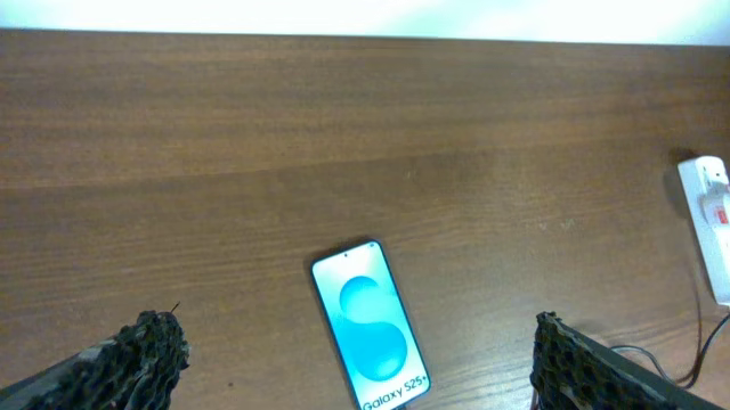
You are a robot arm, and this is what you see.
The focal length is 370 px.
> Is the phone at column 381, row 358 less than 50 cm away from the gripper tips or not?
yes
